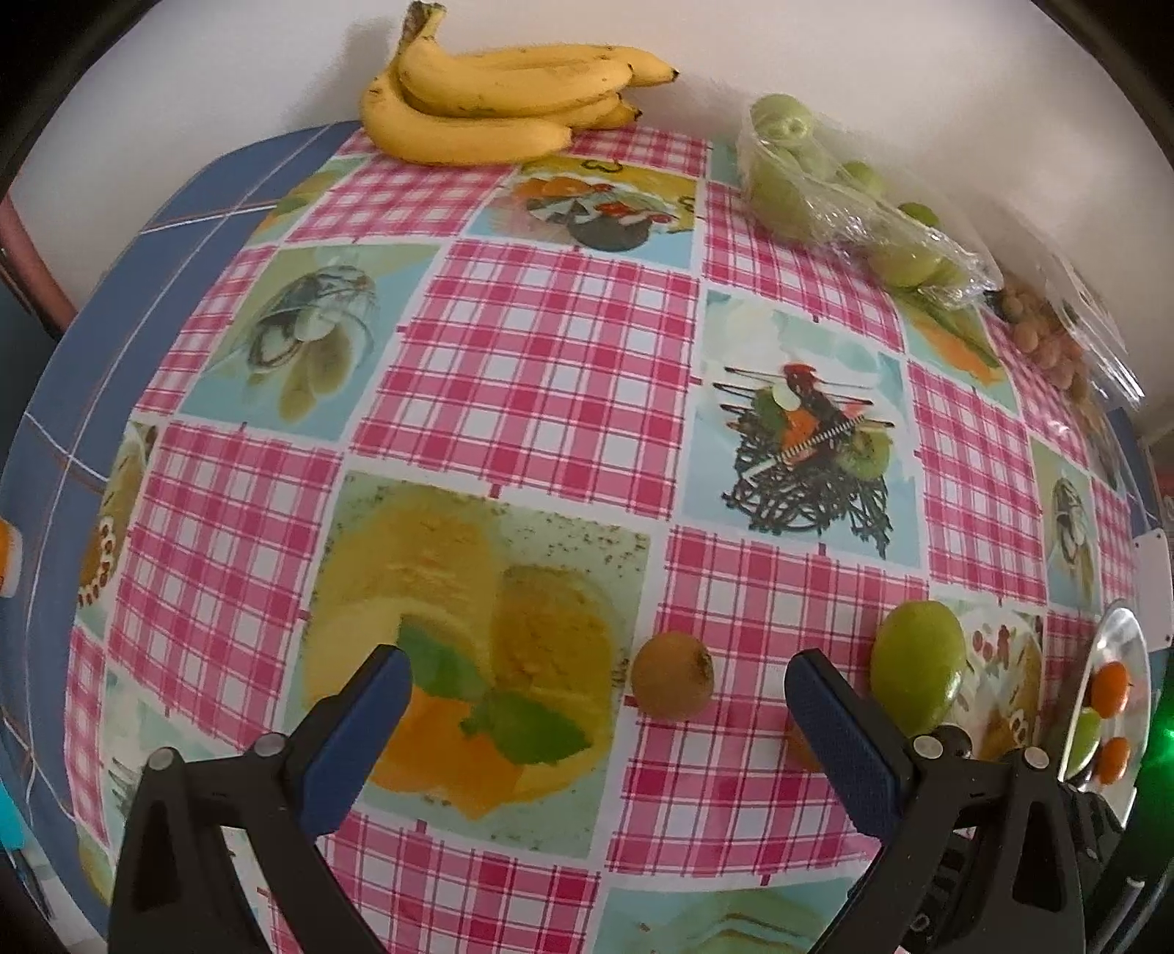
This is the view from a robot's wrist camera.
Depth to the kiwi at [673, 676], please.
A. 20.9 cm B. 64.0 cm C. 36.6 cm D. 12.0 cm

D

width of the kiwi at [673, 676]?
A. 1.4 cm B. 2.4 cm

B

